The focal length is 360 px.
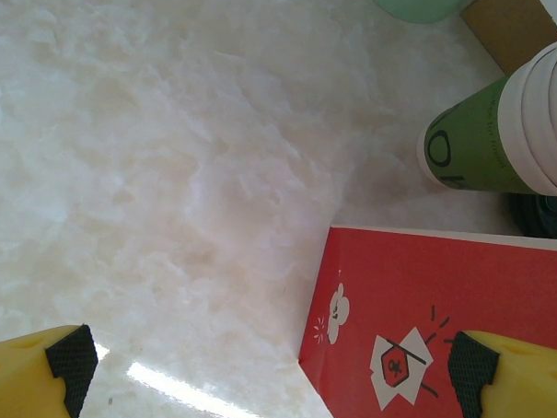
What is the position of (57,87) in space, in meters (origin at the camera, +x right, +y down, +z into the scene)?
(-0.150, -0.082, 0.241)

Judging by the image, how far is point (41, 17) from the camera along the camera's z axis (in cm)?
24.0

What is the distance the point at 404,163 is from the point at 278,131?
0.108m

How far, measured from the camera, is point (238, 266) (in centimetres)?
26.7

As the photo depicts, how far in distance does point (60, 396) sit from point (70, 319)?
0.615ft

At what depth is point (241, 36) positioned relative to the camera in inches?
10.65

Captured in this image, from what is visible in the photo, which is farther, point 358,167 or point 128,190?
point 358,167

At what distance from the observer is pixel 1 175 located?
23.3 centimetres

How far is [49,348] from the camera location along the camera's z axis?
2.99 inches

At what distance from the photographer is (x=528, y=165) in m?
0.197

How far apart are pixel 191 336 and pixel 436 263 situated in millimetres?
179

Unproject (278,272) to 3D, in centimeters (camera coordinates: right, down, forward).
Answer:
(0.0, 4.8, 27.3)

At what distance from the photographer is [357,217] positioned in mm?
289

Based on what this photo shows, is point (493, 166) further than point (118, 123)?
No

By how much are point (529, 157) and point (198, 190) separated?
0.203 m

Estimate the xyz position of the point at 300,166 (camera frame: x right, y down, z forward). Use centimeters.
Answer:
(1.7, -3.3, 27.9)

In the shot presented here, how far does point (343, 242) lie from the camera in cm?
24.9

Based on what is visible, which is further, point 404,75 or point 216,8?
point 404,75

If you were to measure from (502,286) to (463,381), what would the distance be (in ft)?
0.157

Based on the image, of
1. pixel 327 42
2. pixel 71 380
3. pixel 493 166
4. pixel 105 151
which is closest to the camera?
pixel 71 380

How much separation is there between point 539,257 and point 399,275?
71mm

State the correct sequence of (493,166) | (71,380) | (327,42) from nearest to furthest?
(71,380) → (493,166) → (327,42)

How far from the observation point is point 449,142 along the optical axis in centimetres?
25.6
